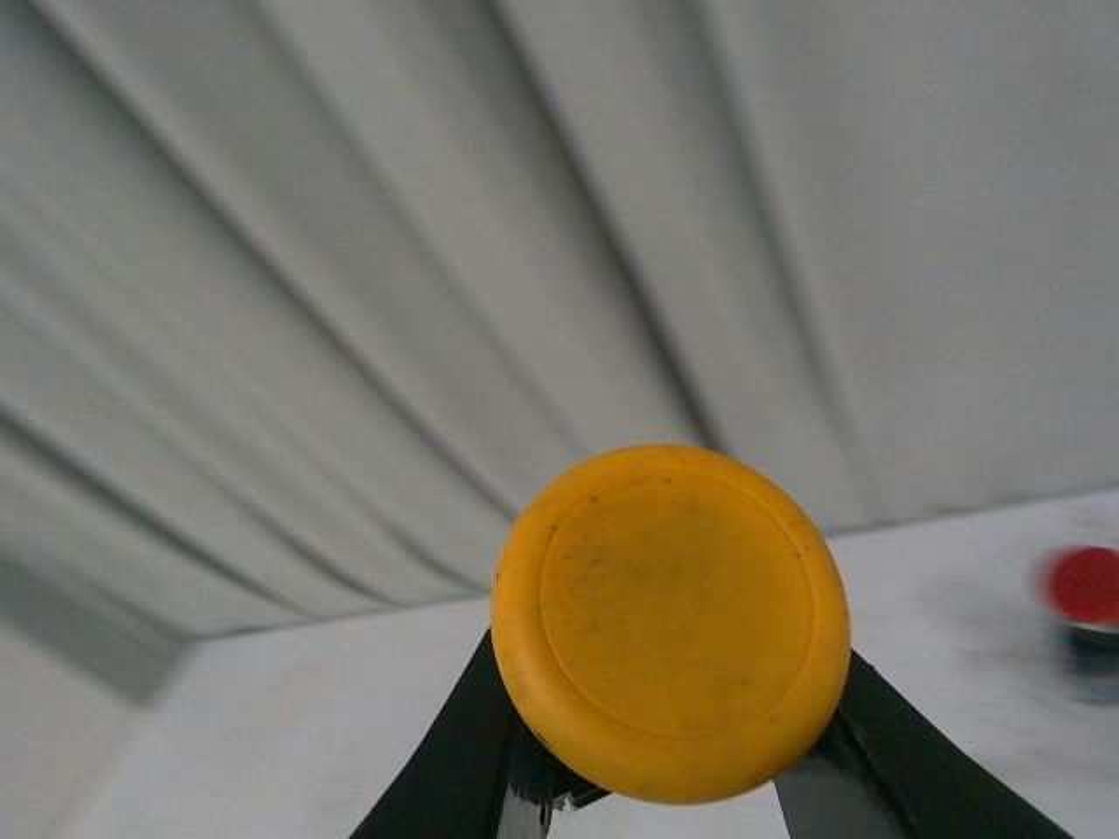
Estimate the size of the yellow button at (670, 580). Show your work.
Real size ≈ 3.5 cm
Edges: (670, 446), (670, 801)
Apparent size = 801 - 446 = 355 px
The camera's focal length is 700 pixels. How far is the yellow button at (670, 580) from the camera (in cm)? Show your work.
Distance from the camera = focal length * real size / apparent size = 700 * 3.5 / 355 = 6.9 cm
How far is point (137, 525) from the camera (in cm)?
63.9
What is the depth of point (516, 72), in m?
0.278
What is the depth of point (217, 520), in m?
0.602
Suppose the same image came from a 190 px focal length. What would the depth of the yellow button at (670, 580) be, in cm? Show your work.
Distance from the camera = focal length * real size / apparent size = 190 * 3.5 / 355 = 1.9 cm
